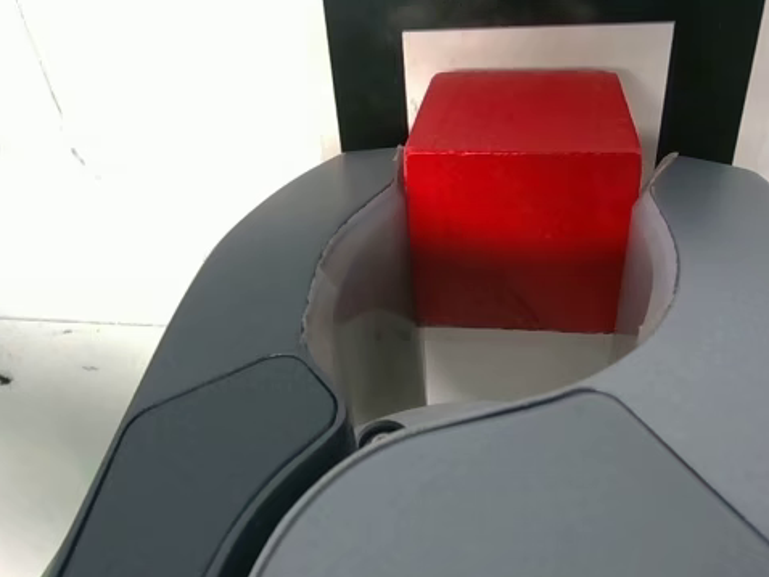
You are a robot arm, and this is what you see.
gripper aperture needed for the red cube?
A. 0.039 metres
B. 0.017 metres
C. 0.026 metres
A
